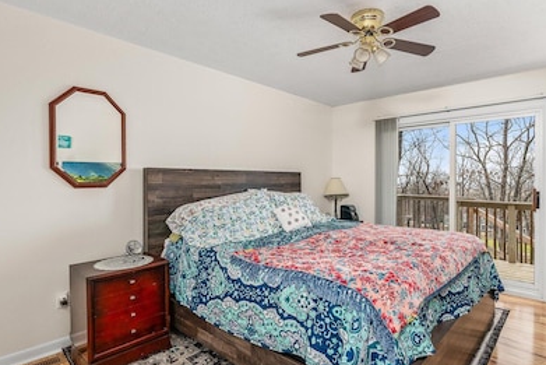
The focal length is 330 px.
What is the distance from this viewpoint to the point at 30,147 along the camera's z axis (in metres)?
2.44

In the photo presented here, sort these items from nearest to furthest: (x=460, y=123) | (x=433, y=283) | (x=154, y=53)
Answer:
(x=433, y=283), (x=154, y=53), (x=460, y=123)

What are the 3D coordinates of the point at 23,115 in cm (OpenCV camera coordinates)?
(-169, -46, 242)

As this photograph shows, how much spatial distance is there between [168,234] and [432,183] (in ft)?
11.1

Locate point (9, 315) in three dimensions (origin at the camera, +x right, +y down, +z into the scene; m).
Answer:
(-1.74, 0.89, 2.37)

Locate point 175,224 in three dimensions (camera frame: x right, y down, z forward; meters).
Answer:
(-0.79, 0.35, 2.82)

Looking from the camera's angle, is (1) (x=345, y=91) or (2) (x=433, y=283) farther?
(1) (x=345, y=91)

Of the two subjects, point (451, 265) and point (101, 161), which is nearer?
point (451, 265)

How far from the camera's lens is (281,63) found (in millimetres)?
3298

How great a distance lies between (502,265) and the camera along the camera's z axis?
419 centimetres

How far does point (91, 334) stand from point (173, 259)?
71 centimetres

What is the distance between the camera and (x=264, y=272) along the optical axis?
190cm

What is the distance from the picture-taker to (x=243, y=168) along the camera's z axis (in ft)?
12.6

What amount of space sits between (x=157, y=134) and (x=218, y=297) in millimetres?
1641

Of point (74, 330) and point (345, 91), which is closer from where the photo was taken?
point (74, 330)

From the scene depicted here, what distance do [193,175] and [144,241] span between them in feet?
2.40

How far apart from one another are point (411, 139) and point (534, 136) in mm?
1426

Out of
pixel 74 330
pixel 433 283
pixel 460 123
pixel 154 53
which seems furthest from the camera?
pixel 460 123

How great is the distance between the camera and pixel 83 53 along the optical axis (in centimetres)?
268

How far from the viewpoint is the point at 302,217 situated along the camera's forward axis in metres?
3.18

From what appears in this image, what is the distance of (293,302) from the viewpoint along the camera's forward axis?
1.69 metres

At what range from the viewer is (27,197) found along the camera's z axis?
7.98 feet

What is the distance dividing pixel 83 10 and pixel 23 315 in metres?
2.14
